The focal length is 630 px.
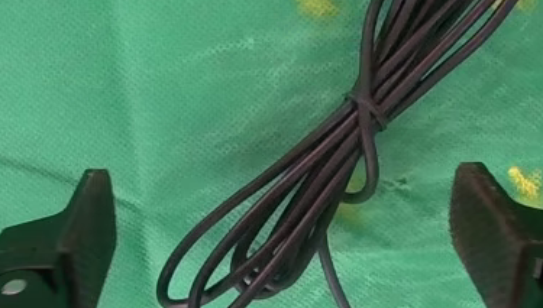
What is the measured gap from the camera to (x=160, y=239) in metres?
0.184

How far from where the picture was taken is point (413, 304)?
19.4cm

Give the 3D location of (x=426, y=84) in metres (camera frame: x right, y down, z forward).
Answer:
(0.041, -0.019, 0.172)

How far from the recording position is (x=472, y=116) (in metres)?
0.185

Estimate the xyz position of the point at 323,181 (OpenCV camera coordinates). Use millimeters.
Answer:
(14, 7, 168)

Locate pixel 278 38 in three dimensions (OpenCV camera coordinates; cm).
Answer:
(0.2, -3.2, 17.7)

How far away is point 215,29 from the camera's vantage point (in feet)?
0.576

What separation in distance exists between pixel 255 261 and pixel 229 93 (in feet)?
0.157

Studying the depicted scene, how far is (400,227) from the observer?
0.189m

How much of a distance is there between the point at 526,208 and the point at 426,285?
0.068 m

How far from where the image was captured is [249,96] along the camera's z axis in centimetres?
17.9

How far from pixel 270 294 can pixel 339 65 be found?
0.067 meters

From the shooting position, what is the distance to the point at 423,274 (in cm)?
19.2

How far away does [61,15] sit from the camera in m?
0.172

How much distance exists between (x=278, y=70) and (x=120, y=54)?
0.145 ft

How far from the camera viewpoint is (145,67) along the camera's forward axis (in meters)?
0.176

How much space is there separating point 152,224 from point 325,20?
0.251 feet

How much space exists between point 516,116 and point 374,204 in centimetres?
4.8
